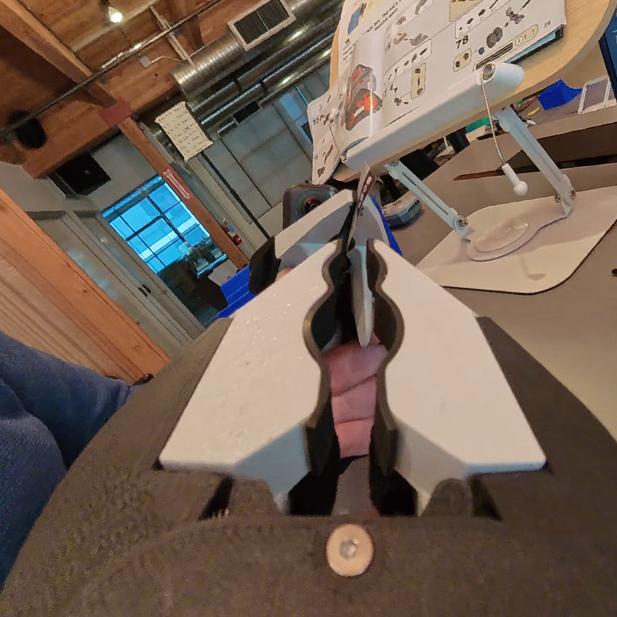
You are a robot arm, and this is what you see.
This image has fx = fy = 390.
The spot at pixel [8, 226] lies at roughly 0.749 meters from the camera.
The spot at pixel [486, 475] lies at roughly 0.061 meters from the camera.
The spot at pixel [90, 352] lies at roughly 0.773 meters from the camera.
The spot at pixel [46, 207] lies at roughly 4.658 meters from the camera.
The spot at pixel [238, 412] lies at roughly 0.075 meters from the camera.
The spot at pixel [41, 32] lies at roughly 3.169 meters from the camera.
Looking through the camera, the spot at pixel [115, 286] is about 5.128 meters away.
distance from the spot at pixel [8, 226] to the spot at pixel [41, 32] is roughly 3.494 meters
